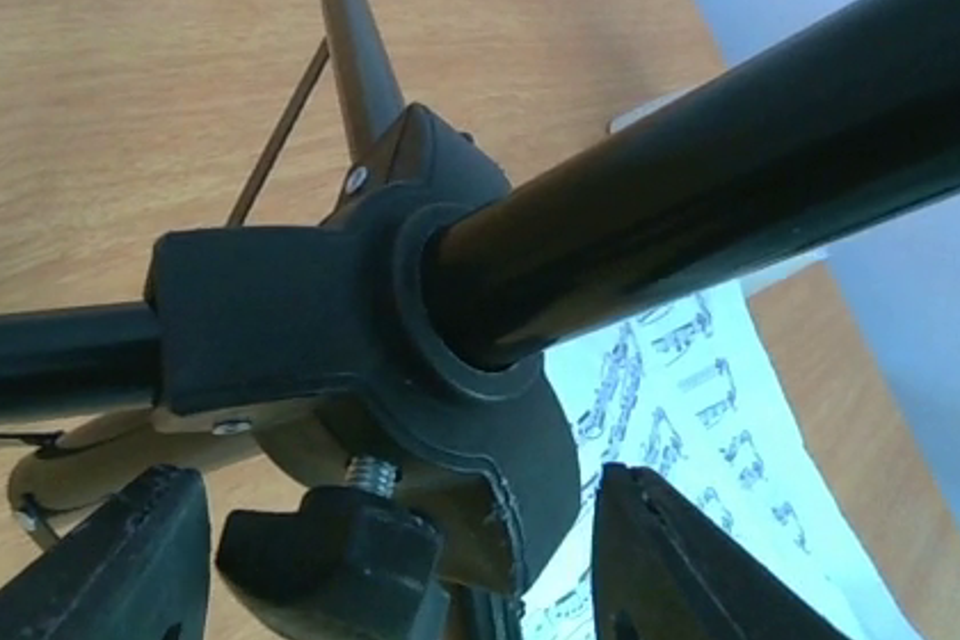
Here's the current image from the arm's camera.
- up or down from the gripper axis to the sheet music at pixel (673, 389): down
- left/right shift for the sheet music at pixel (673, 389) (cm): right by 12.9
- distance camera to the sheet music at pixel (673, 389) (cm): 43.2
